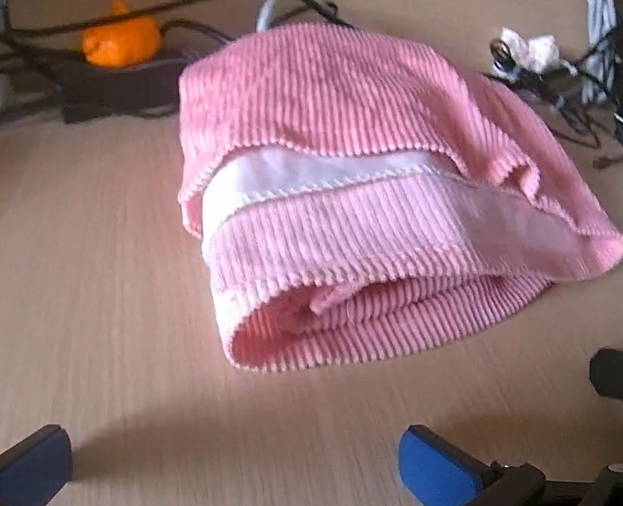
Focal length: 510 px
> Estimate how far from the lens the pink ribbed garment at column 369, row 191 is. Answer in millimeters. Return JSON.
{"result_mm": 183}
> closest to cam between pixel column 264, row 167 and pixel column 107, row 27? Return JSON.
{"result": "pixel column 264, row 167"}
> Camera distance of pixel column 77, row 373, in millimeters? Return JSON.
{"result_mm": 169}
> How much distance separates the camera from pixel column 586, row 78, in millimeters? Return JSON.
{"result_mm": 452}
> I want to know how far pixel column 53, row 293 is from the camera. Answer in millimeters. Return JSON.
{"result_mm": 198}
> Checking: how far is pixel column 197, row 410 from my camera right now, in millimeters? Return JSON.
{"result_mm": 165}
> Give me the depth of pixel column 244, row 396. Answer in millimeters. Return JSON.
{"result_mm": 171}
